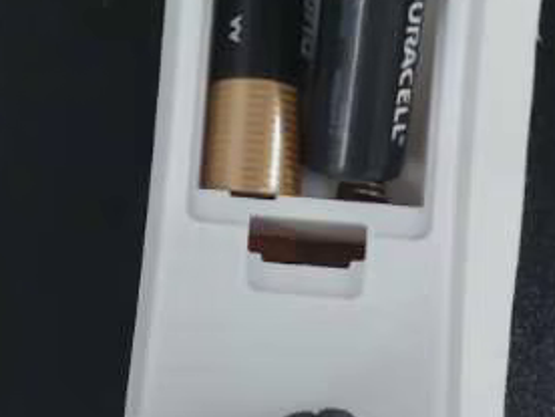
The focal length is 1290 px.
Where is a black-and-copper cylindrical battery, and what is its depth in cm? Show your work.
Location: (252, 107)
Opposite edges: (211, 51), (298, 52)
Span in the image = √((298 - 211)² + (52 - 51)²) = 87 px
Physical span ≈ 1.2 cm
Depth = focal length · physical span / span in the image = 1290 · 1.2 / 87 = 17.8 cm
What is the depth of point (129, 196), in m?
0.192
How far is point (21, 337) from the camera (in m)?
0.191
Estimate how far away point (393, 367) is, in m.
0.170
